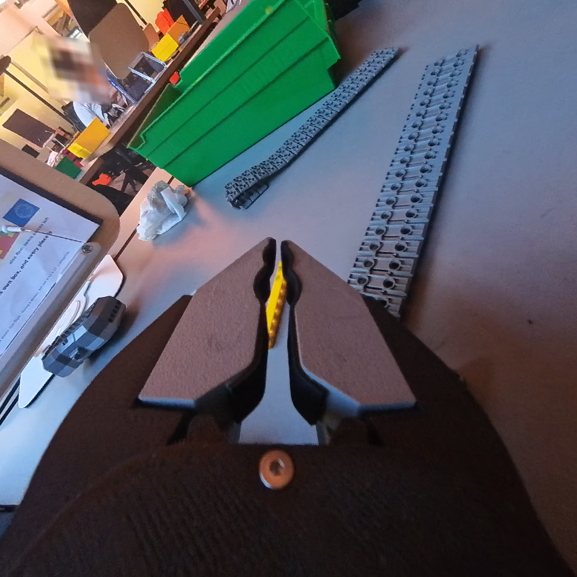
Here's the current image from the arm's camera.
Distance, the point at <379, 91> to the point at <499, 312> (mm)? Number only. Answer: 248
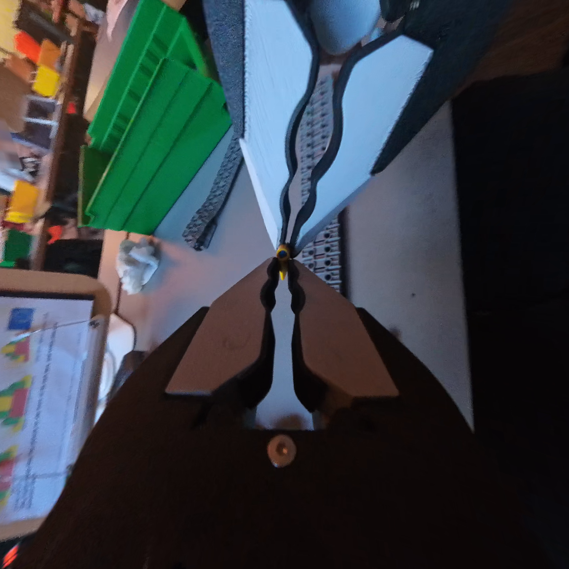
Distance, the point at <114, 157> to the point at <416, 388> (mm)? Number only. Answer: 400
